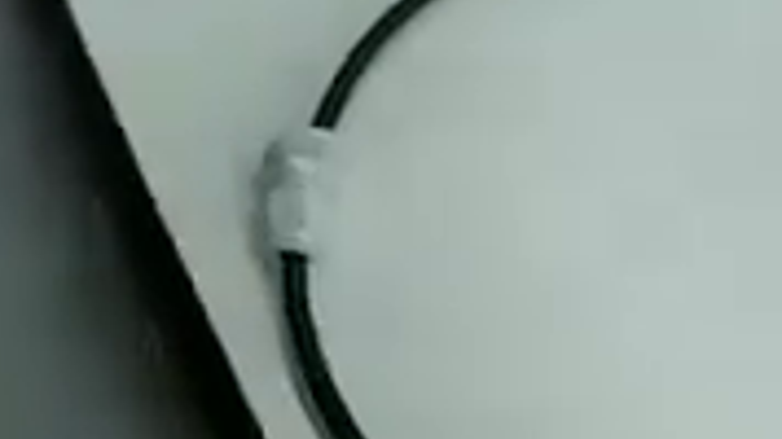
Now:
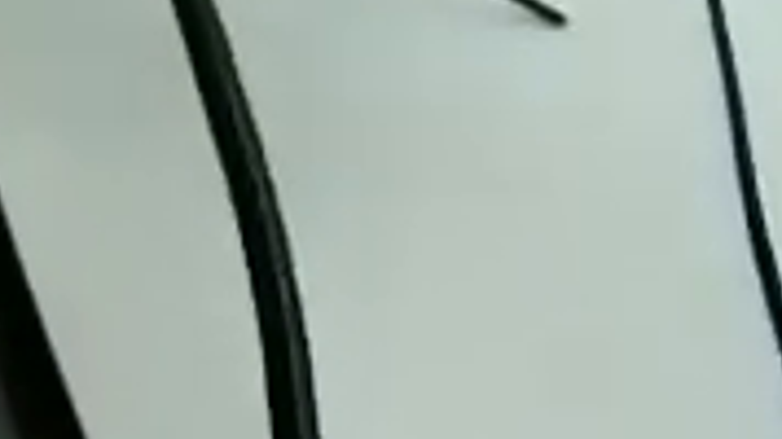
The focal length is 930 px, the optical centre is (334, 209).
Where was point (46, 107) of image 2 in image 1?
[162, 1]
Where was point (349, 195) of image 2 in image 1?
[542, 45]
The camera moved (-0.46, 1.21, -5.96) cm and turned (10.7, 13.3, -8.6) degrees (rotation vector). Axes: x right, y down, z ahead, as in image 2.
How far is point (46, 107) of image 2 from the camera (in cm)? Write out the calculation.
In image 1: (162, 1)
Lens distortion: too large to triangulate
Estimated depth ≈ 32.5 cm
